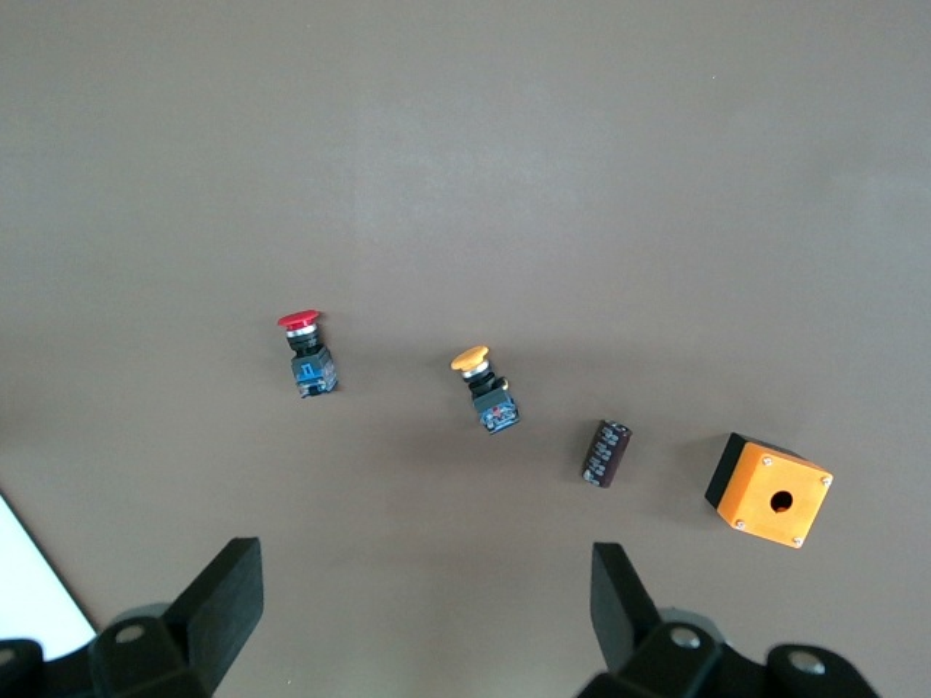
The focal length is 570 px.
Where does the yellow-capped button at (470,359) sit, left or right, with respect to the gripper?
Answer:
right
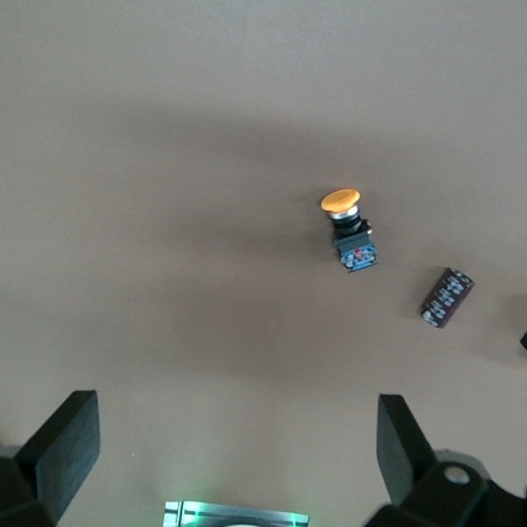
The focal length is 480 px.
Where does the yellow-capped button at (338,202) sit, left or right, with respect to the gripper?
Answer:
right
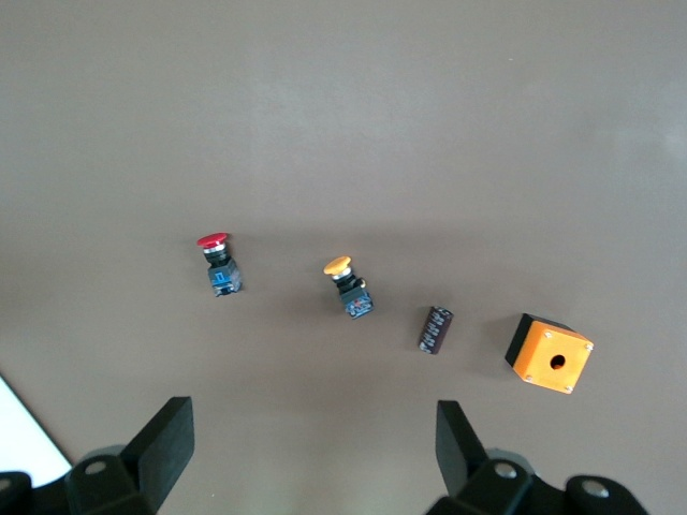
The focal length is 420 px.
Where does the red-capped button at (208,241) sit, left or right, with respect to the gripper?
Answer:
left
